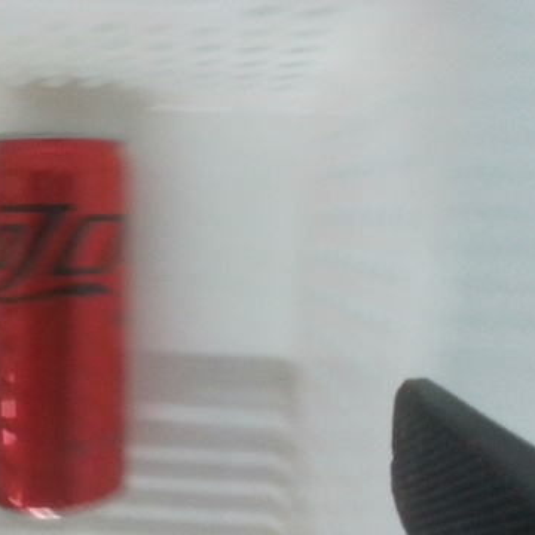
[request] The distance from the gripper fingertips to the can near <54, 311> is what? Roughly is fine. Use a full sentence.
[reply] The separation between the fingertips and the can near <54, 311> measures 5 in.
